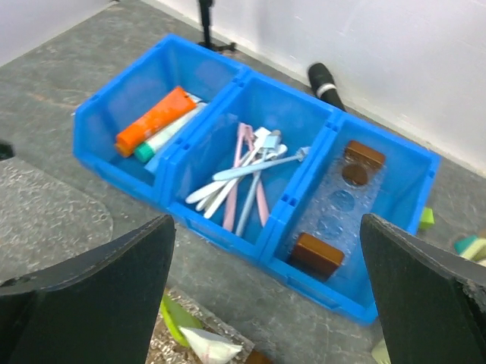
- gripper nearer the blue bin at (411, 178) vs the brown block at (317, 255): the brown block
